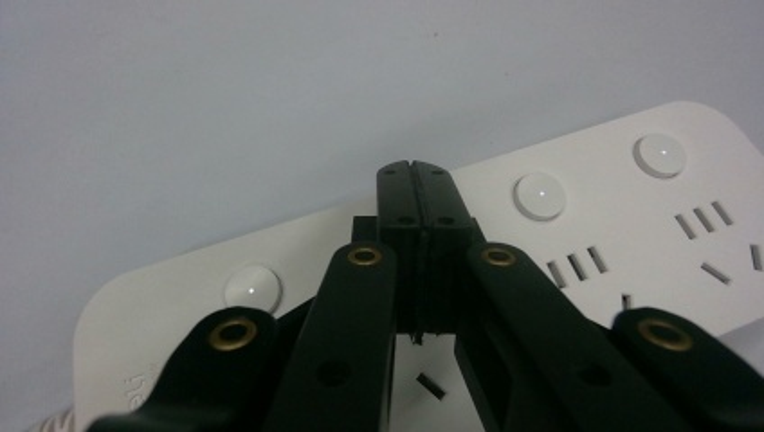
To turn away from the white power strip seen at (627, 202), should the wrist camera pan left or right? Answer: left
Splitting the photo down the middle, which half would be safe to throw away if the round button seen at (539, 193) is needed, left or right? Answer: left
